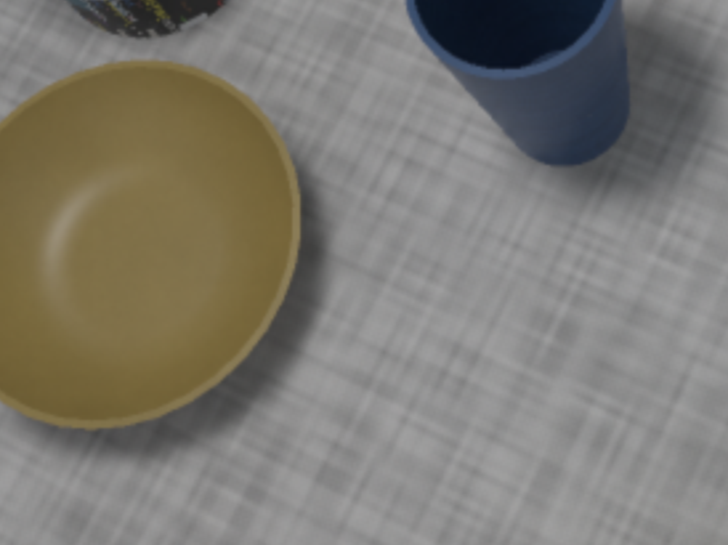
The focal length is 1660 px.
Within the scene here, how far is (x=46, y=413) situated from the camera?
61.4 centimetres

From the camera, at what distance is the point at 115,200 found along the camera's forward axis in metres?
0.665

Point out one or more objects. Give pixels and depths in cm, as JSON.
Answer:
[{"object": "cup", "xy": [524, 9], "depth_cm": 60.1}, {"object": "bowl", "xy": [118, 243], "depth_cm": 66.0}]

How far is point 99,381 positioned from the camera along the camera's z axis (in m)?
0.637

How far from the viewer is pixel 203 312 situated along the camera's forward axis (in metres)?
0.642
